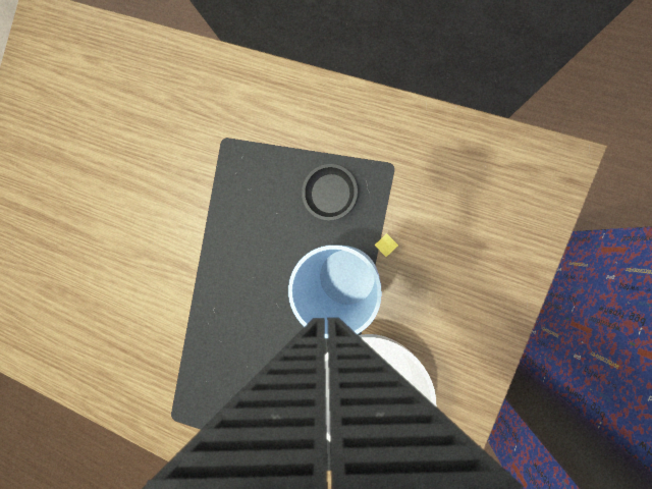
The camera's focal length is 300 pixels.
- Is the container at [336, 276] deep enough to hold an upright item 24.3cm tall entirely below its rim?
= No.
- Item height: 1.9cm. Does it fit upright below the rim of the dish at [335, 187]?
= No.
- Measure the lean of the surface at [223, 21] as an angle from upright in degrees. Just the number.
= 0
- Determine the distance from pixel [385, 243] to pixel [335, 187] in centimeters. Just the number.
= 10.1
